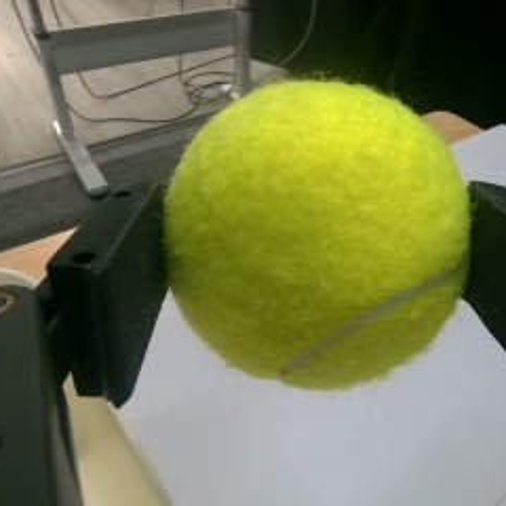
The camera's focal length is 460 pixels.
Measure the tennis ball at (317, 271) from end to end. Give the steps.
Physical span ≈ 6.8 cm
Edges: (317, 81), (317, 388)
Span in the image = 388 - 81 = 307 px
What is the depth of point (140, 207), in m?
0.10
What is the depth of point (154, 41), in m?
1.72
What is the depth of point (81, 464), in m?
0.27
